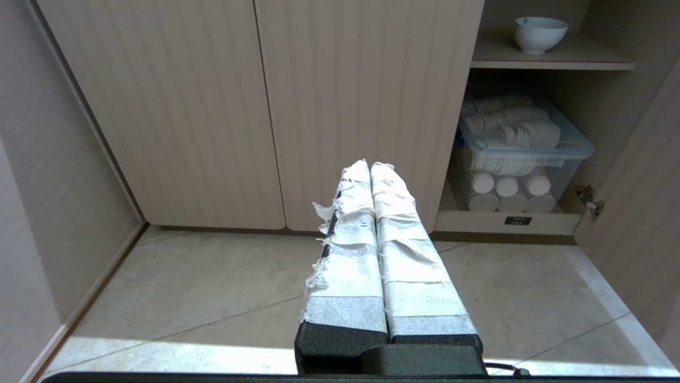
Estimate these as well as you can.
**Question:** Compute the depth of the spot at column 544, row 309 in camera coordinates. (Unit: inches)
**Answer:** 33.5 in.

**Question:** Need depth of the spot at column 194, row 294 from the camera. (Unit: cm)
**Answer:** 89.6 cm.

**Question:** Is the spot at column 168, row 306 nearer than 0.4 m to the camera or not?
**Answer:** Nope.

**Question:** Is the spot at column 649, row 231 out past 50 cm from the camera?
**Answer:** Yep.

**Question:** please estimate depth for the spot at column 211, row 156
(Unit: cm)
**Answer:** 86.0 cm.

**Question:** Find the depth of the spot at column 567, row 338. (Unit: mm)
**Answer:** 792 mm.

